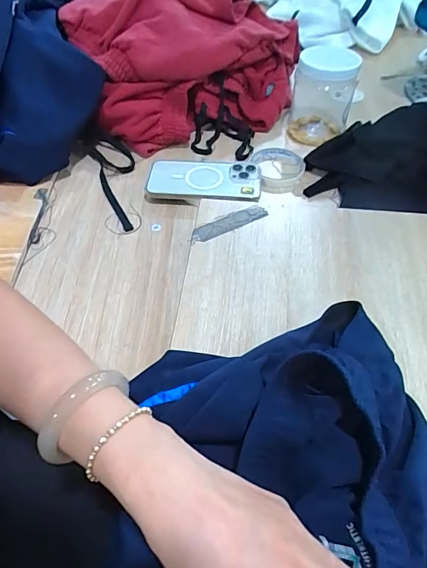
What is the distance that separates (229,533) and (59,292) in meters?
0.348

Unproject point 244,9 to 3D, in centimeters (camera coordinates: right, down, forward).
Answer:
(5.1, -44.8, 65.1)

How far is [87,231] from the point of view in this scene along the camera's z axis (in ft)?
1.766

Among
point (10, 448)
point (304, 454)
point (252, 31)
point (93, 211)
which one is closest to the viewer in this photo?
point (304, 454)

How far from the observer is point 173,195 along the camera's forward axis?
566 mm

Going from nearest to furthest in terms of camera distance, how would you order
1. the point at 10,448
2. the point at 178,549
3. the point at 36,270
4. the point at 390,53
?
the point at 178,549
the point at 10,448
the point at 36,270
the point at 390,53

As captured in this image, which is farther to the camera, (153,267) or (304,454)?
(153,267)

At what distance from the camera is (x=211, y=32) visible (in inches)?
24.56

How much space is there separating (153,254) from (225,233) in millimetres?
100

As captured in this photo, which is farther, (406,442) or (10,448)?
(10,448)

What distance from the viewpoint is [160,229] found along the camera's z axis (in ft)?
1.781

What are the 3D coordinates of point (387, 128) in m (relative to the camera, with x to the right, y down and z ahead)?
(0.258, -0.232, 0.595)

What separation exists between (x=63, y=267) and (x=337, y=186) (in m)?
0.399

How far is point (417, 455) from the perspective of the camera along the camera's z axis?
302mm

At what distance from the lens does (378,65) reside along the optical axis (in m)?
0.845

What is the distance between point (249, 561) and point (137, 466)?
0.245 ft

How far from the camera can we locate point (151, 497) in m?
0.220

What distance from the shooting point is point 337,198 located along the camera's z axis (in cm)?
58.8

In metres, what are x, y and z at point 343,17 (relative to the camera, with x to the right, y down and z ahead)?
(0.283, -0.579, 0.870)

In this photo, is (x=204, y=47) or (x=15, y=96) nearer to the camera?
(x=15, y=96)

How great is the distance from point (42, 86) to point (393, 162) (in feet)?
1.688

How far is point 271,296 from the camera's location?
41.9cm

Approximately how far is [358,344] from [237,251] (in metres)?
0.181
